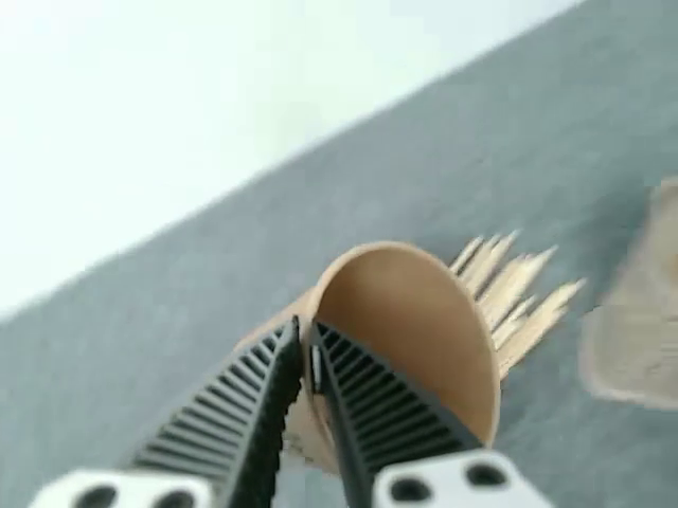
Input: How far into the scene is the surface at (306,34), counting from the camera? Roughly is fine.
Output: 45 cm
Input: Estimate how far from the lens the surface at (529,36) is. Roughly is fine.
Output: 45 cm
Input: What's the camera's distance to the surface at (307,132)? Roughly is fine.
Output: 44 cm
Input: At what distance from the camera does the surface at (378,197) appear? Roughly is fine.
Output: 40 cm
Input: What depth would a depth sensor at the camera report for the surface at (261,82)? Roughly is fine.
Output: 45 cm
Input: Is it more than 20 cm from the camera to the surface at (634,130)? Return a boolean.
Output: True
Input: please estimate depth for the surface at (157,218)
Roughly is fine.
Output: 45 cm
